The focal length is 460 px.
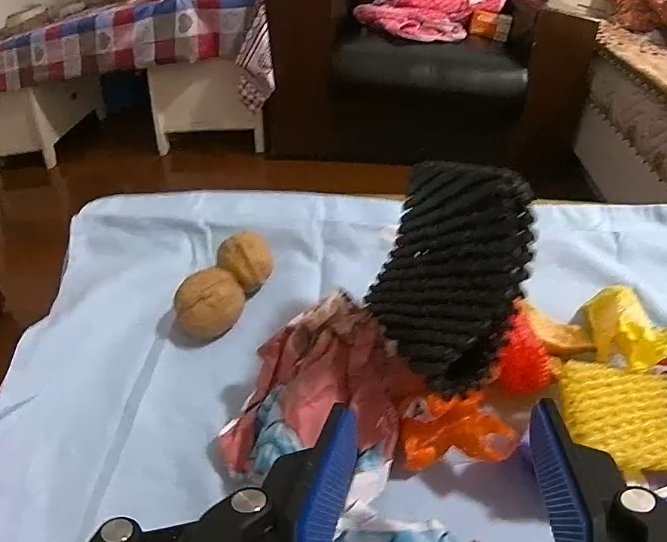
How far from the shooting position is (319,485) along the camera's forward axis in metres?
0.086

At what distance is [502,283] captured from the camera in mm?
135

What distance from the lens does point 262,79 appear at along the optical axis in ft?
4.011

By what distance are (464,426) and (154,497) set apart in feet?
0.466

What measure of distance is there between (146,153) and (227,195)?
140.2cm

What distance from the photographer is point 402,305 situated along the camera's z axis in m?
0.184

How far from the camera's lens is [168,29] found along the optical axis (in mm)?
1170

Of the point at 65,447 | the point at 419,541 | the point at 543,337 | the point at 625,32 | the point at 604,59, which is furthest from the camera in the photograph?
the point at 625,32

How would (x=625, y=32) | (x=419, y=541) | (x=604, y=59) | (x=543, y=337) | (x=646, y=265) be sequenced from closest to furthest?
(x=419, y=541), (x=543, y=337), (x=646, y=265), (x=604, y=59), (x=625, y=32)

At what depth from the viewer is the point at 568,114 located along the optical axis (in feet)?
3.825

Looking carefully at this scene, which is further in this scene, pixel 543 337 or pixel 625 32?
pixel 625 32

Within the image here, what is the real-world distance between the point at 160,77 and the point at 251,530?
1510 mm

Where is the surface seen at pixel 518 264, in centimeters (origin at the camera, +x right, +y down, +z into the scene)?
(5.6, -0.2, 13.3)

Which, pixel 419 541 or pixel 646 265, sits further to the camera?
pixel 646 265

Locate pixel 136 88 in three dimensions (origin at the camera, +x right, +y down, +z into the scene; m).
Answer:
(-0.881, -0.764, 1.757)

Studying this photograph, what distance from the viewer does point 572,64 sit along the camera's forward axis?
3.525ft

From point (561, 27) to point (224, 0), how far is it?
0.925 m

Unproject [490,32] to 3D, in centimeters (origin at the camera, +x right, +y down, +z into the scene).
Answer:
(47.2, -79.5, 132.2)

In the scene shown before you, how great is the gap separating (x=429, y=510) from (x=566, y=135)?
51.86 inches

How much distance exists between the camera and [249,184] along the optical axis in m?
1.339

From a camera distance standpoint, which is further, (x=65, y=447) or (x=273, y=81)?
(x=273, y=81)

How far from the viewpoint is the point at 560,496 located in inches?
3.10

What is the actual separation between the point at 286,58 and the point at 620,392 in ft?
4.053
